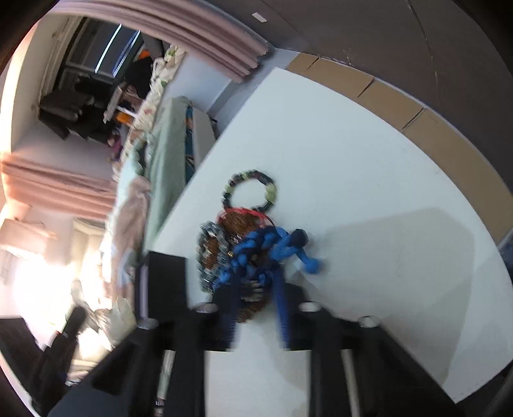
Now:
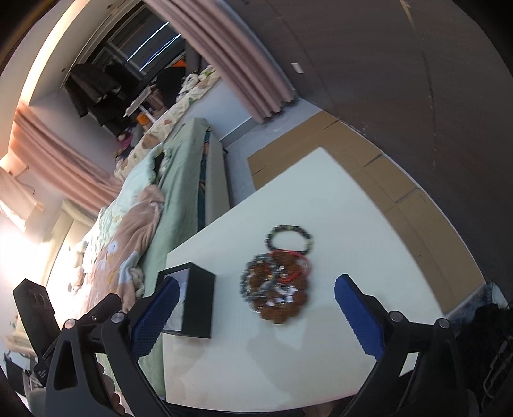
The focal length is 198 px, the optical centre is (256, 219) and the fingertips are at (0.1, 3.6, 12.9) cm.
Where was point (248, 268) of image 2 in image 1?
[199, 244]
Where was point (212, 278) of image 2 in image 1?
[181, 263]
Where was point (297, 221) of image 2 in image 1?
[256, 163]
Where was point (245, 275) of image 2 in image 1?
[198, 254]
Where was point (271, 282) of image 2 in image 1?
[219, 261]
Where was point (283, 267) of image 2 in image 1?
[235, 234]
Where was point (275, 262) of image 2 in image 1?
[222, 231]
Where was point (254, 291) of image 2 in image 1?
[210, 273]
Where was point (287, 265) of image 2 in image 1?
[239, 231]
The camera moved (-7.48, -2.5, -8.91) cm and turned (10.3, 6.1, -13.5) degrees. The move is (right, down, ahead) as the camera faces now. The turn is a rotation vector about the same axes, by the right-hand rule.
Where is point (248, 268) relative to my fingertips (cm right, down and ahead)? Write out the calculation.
Same point in image 1: (199, 244)
Lens distortion: small
Without the rotation = (199, 244) rotated by (-10.3, -6.1, 13.5) degrees = (164, 265)
Disparity in x = 164 - 248 = -84 px
Pixels from centre = 164 - 256 = -92 px
Depth = (focal length × move right - pixels from centre × move ahead) / disparity = (198 × (-7.48) - (-92) × (-8.91)) / (-84) = (-1481.04 - 819.72) / (-84) = -2300.76 / (-84) = 27.4 cm
Right of the camera ≈ -1.2 cm
Down from the camera ≈ 6.9 cm
From the fingertips = (right, down, depth) - fingertips = (-1.2, 6.9, 27.4) - (0.1, 3.6, 12.9) = (-1.3, 3.3, 14.5) cm
Between the fingers? no
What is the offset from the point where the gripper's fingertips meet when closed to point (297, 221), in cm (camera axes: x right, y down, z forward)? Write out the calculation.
Same point in image 1: (256, 163)
Lens distortion: small
Without the rotation = (256, 163) rotated by (-10.3, -6.1, 13.5) degrees = (244, 199)
Disparity in x = 244 - 297 = -53 px
Pixels from centre = 244 - 256 = -12 px
Depth = (focal length × move right - pixels from centre × move ahead) / disparity = (198 × (-7.48) - (-12) × (-8.91)) / (-53) = (-1481.04 - 106.92) / (-53) = -1587.96 / (-53) = 30.0 cm
Right of the camera = (x - centre x) × depth / focal length = (297 - 256) × 30.0 / 198 = 6.2 cm
Down from the camera = (y - centre y) × depth / focal length = (221 - 219) × 30.0 / 198 = 0.3 cm
From the fingertips = (right, down, depth) - fingertips = (6.2, 0.3, 30.0) - (0.1, 3.6, 12.9) = (6.1, -3.3, 17.1) cm
Between the fingers? no
